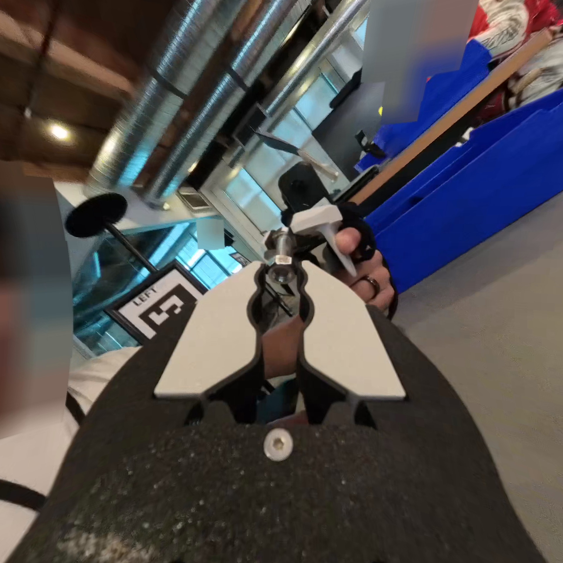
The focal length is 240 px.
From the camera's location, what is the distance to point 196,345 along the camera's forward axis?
0.076 metres

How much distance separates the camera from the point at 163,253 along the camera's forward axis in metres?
4.700

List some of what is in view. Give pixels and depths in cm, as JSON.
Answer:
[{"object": "blue bin", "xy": [456, 213], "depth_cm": 31.6}, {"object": "nut", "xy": [281, 275], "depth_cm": 14.5}]

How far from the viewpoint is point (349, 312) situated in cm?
9.0

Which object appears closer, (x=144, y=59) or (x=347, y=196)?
(x=347, y=196)

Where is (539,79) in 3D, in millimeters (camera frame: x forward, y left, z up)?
(872, -955, 747)

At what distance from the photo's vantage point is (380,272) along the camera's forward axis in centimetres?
23.4

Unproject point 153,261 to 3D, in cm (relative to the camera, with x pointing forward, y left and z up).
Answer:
(462.3, 250.5, 39.9)

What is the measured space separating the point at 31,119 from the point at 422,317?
366.2 cm

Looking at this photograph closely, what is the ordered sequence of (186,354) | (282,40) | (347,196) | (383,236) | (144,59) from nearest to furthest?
(186,354), (383,236), (347,196), (144,59), (282,40)

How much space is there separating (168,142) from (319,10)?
300.2 centimetres

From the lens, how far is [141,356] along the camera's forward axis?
7.2 centimetres

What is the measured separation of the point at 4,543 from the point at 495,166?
655 millimetres

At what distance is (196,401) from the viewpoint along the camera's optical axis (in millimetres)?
62

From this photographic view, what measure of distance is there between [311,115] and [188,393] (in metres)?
5.507

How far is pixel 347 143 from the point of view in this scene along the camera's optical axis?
11.359 feet

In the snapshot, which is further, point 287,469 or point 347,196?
point 347,196

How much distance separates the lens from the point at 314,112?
4.484m
